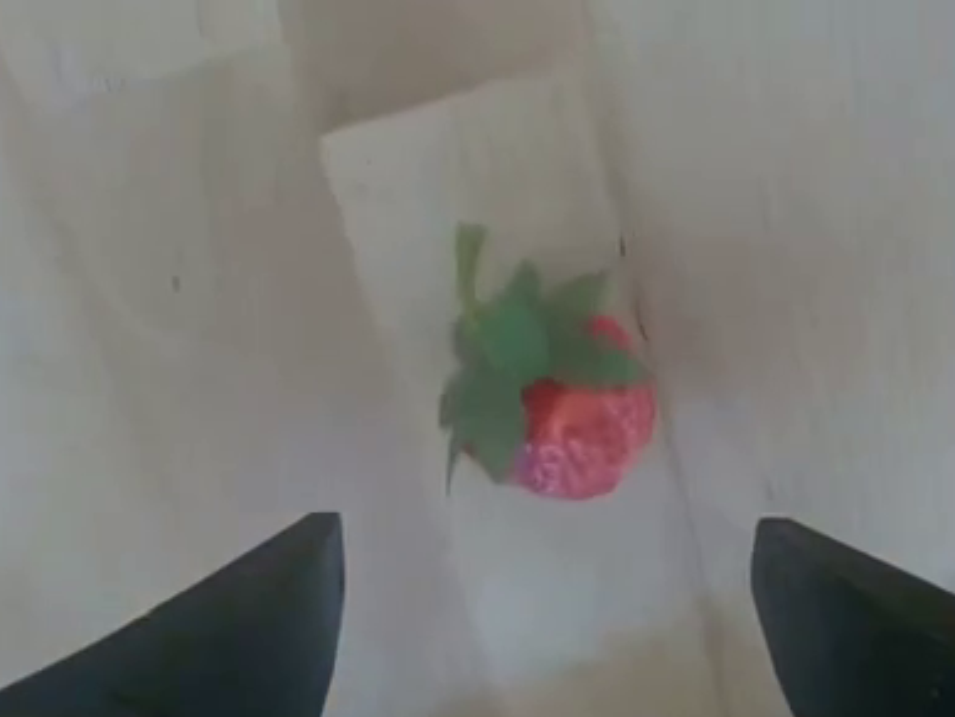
- jaw tips to the red strawberry at (564, 425) forward along the approach axis (metres): 0.016
- required vertical fingertip shift to the red strawberry at (564, 425), wrist frame (metres): 0.017 up
- sideways offset of the red strawberry at (564, 425) from fingertips (metres): 0.003 to the right
